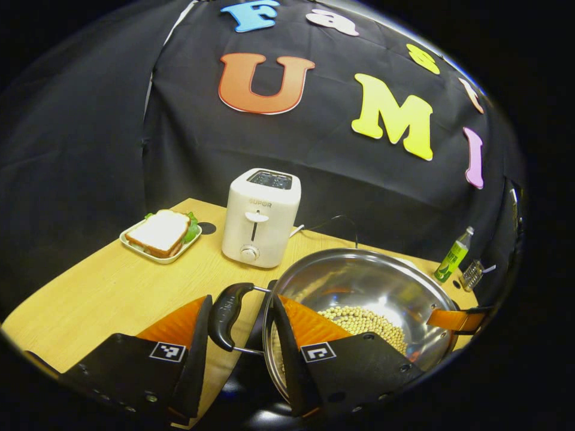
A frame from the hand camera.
viewer distance to the point at [230, 191]: 30 centimetres
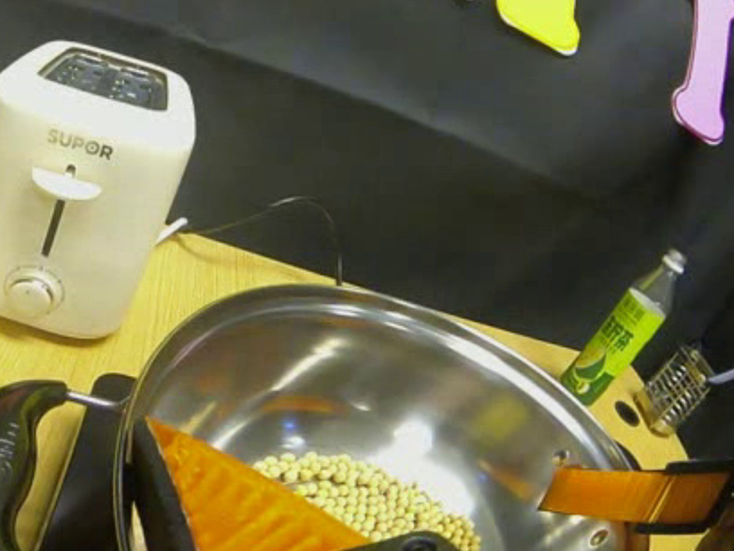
viewer distance to the point at [218, 0]: 50 centimetres
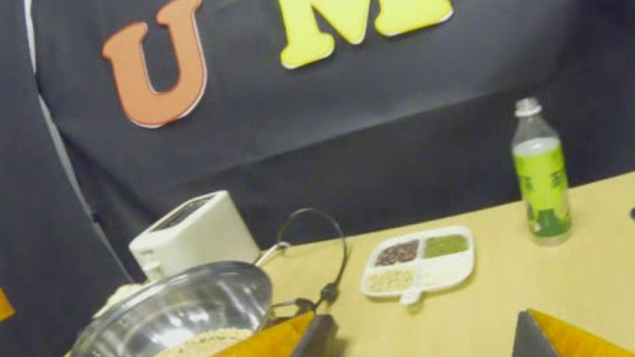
viewer distance to the point at [423, 115]: 72 centimetres
